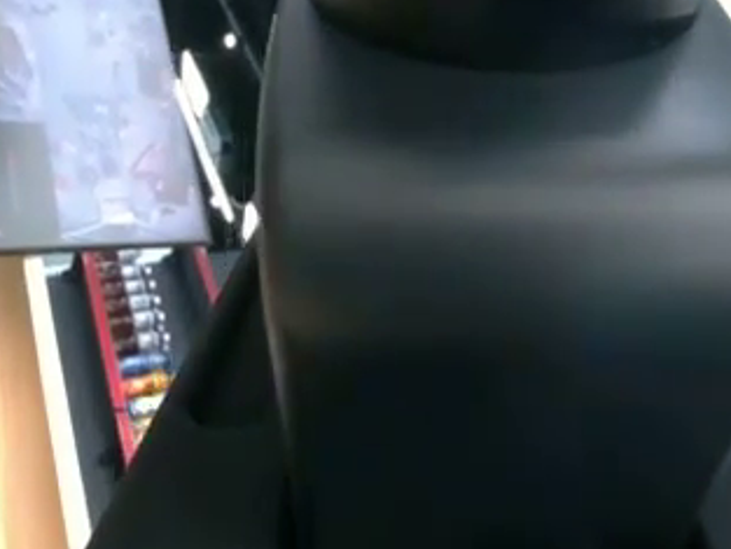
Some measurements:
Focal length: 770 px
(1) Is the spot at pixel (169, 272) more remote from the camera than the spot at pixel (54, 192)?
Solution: yes
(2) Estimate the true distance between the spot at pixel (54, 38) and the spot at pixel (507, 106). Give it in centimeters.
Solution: 96.5 cm
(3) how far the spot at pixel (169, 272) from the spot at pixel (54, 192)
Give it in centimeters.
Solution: 172.4 cm
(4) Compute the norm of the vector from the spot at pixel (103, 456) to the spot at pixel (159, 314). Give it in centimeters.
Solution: 48.4 cm
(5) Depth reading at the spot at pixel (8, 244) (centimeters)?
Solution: 78.5 cm
